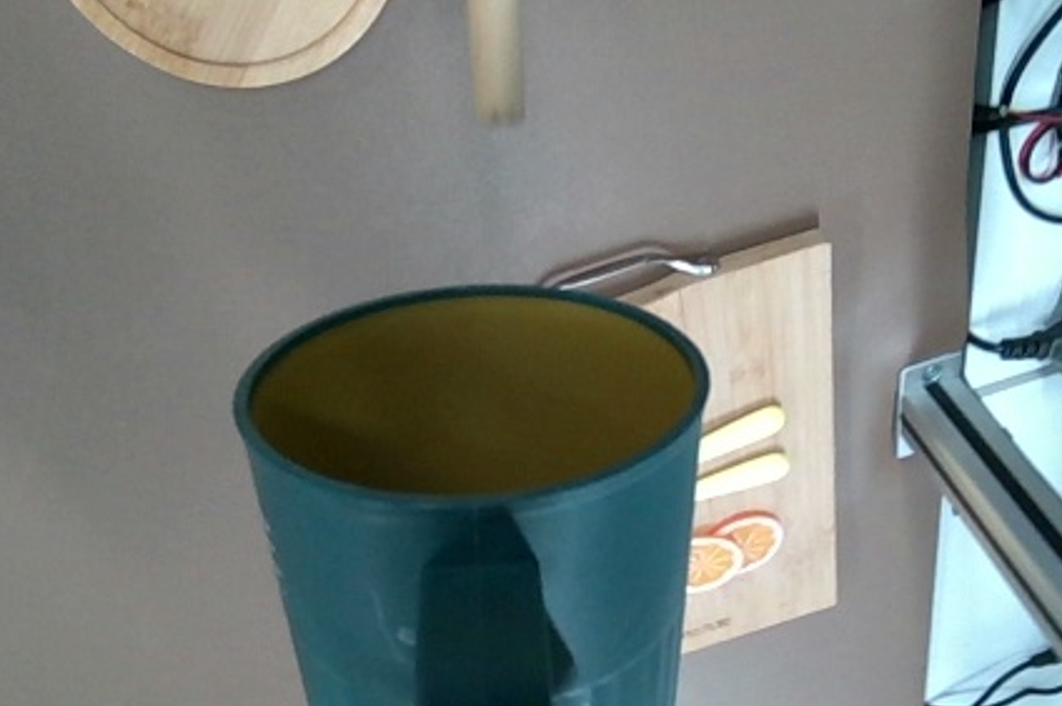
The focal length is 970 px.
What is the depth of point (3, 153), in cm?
40.2
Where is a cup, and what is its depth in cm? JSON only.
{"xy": [469, 451], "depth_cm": 21.3}
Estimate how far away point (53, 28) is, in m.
0.376
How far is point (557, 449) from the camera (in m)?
0.206
